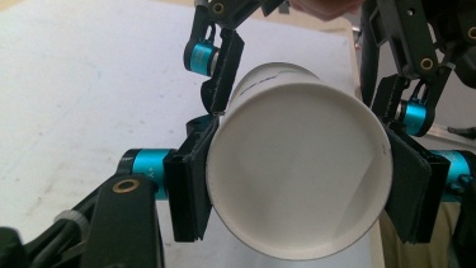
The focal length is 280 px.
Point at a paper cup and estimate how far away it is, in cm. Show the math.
Pixel: (298, 167)
Edges: (218, 128), (381, 210)
Span in pixels = sqrt((381 - 218)**2 + (210 - 128)**2) = 182 px
Actual span ~ 5.6 cm
Depth = focal length * actual span / span in pixels = 280 * 5.6 / 182 = 8.6 cm
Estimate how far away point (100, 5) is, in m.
0.431
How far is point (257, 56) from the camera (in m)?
0.384
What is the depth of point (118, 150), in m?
0.252
